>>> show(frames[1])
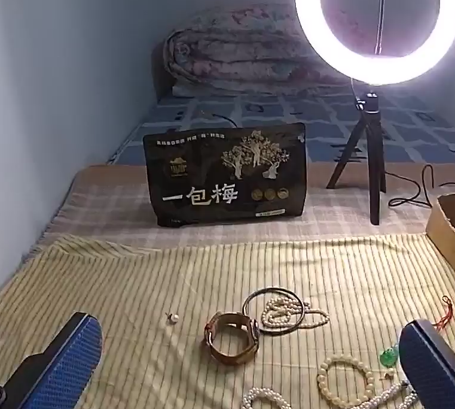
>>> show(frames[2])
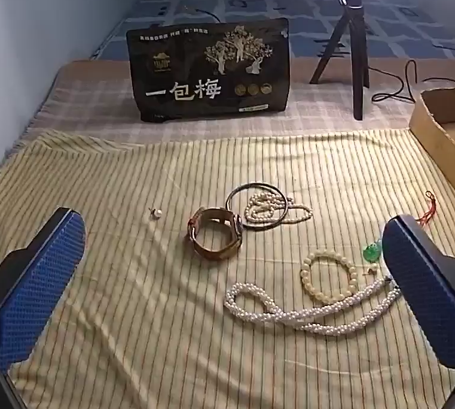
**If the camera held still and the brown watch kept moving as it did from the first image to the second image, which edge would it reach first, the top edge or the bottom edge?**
the top edge

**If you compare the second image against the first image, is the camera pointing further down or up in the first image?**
up

